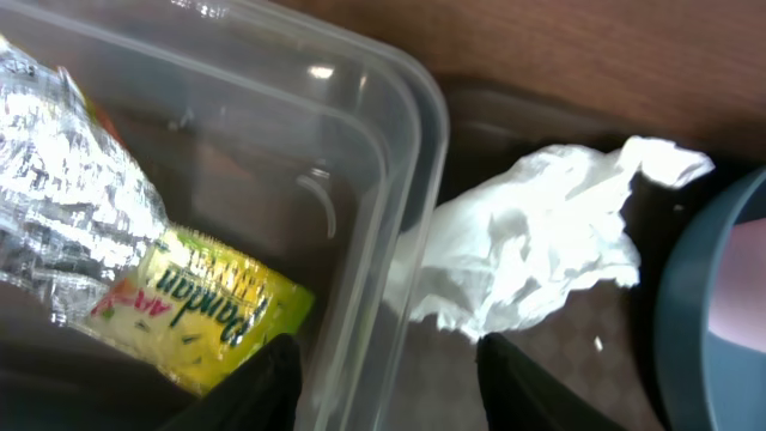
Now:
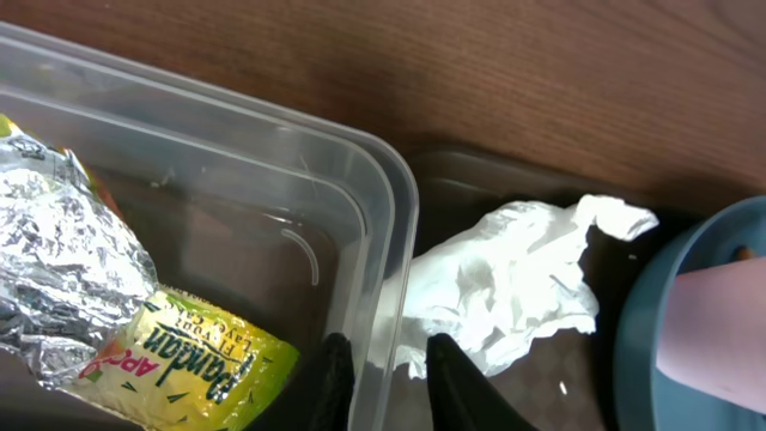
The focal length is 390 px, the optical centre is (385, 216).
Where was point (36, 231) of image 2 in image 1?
[42, 166]
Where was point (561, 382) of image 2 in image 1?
[597, 337]
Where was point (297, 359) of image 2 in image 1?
[312, 304]
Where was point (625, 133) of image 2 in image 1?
[677, 74]
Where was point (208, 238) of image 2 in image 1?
[221, 179]
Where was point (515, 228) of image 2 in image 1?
[552, 172]
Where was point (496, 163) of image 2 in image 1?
[531, 103]
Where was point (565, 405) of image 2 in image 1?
[600, 361]
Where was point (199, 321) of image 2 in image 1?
[211, 263]
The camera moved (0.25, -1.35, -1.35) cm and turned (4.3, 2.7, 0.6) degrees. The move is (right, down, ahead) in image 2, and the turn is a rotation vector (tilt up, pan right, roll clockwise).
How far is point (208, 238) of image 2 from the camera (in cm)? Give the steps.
Same point in image 1: (221, 179)
Lens distortion: small
With the camera's turn undone = (221, 179) rotated by (-4.3, -2.7, -0.6) degrees = (199, 210)
Shift in y = 210 - 238 = -28 px
Pixels from centre = 210 - 216 = -6 px
Depth = (focal length * move down - pixels from centre * move ahead) / shift = (390 * (-1.35) - (-6) * (-1.35)) / (-28) = (-526.5 - 8.1) / (-28) = -534.6 / (-28) = 19.1 cm
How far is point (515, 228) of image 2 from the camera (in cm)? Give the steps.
Same point in image 1: (552, 172)
Lens distortion: small
With the camera's turn undone = (552, 172) rotated by (-4.3, -2.7, -0.6) degrees = (529, 200)
Shift in y = 200 - 228 = -28 px
Pixels from centre = 200 - 216 = -16 px
Depth = (focal length * move down - pixels from centre * move ahead) / shift = (390 * (-1.35) - (-16) * (-1.35)) / (-28) = (-526.5 - 21.6) / (-28) = -548.1 / (-28) = 19.6 cm
